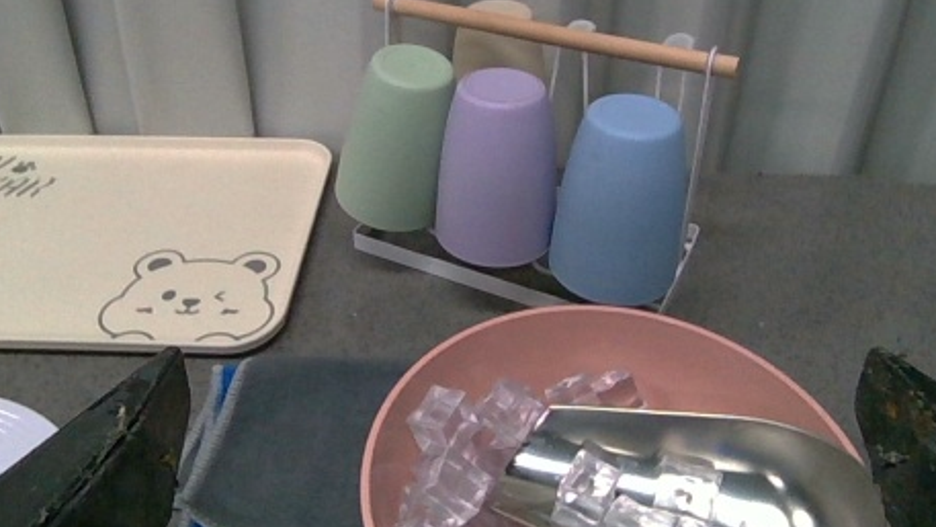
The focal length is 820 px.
<question>To start with the rightmost of the two items in the image, which should the arm pick up, the inverted green cup near (396, 136) or the metal scoop near (748, 497)?</question>
<answer>the metal scoop</answer>
<question>With x growing to the right, is centre_x minus the metal scoop near (748, 497)'s x less than zero?</question>
<answer>yes</answer>
<question>A caption banner slides in from one edge of the photo. From which edge, bottom or top, must it come to cover the metal scoop near (748, 497) before the inverted green cup near (396, 136)?</question>
<answer>bottom</answer>
